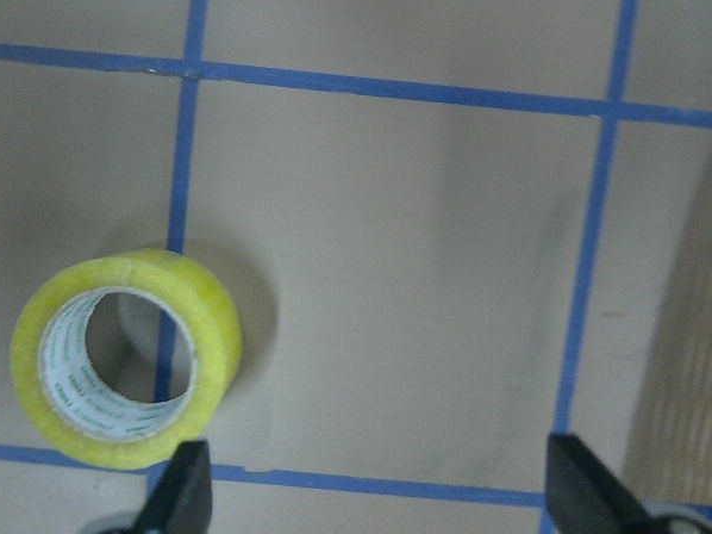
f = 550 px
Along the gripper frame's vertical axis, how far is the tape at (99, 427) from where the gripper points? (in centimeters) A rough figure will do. 5 down
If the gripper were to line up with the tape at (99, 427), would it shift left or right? left
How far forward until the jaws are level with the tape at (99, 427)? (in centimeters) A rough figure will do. 13
